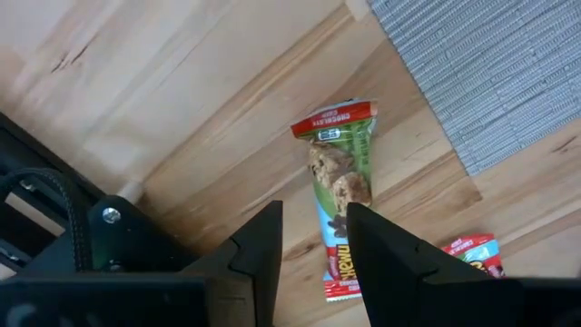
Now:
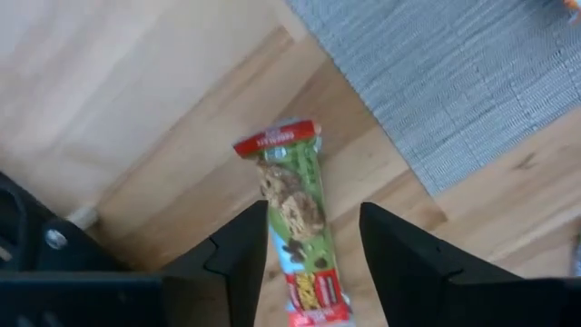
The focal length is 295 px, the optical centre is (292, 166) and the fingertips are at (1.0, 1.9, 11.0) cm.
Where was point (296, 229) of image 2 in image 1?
[344, 206]
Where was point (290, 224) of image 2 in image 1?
[338, 202]
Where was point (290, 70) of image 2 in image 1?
[348, 49]
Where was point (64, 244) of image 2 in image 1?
[117, 218]
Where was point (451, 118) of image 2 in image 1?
[501, 101]
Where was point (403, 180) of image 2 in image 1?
[446, 160]
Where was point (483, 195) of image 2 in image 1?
[519, 176]
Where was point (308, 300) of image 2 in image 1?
[347, 271]
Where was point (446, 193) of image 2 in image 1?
[484, 173]
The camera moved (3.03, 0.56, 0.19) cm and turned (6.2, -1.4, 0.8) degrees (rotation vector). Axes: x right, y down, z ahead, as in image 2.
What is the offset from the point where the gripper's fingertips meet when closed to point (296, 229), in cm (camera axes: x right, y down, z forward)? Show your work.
In image 1: (344, 206)
Lens distortion: small
Corrected for the turn = (344, 206) rotated by (-6.2, 1.4, -0.8) degrees = (353, 239)
Shift in x = 353 - 296 = 57 px
Pixels from centre = 353 - 292 = 61 px
Depth = (focal length × move right - pixels from centre × move ahead) / shift = (295 × 3.03 - 61 × 0.19) / 57 = (893.85 - 11.59) / 57 = 882.26 / 57 = 15.5 cm
Right of the camera = (x - centre x) × depth / focal length = (296 - 292) × 15.5 / 295 = 0.2 cm
Down from the camera = (y - centre y) × depth / focal length = (229 - 166) × 15.5 / 295 = 3.3 cm
From the fingertips = (right, down, depth) - fingertips = (0.2, 3.3, 15.5) - (1.0, 1.9, 11.0) = (-0.8, 1.4, 4.5) cm
If I closed now, would that point be between the fingertips? no
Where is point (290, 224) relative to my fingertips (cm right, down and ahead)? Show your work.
In image 1: (338, 202)
Lens distortion: small
Corrected for the turn = (338, 202) rotated by (-6.2, 1.4, -0.8) degrees = (347, 234)
Shift in x = 347 - 290 = 57 px
Pixels from centre = 347 - 292 = 55 px
Depth = (focal length × move right - pixels from centre × move ahead) / shift = (295 × 3.03 - 55 × 0.19) / 57 = (893.85 - 10.45) / 57 = 883.4 / 57 = 15.5 cm
Right of the camera = (x - centre x) × depth / focal length = (290 - 292) × 15.5 / 295 = -0.1 cm
Down from the camera = (y - centre y) × depth / focal length = (224 - 166) × 15.5 / 295 = 3.0 cm
From the fingertips = (right, down, depth) - fingertips = (-0.1, 3.0, 15.5) - (1.0, 1.9, 11.0) = (-1.1, 1.1, 4.5) cm
If I closed now, would that point be between the fingertips? no
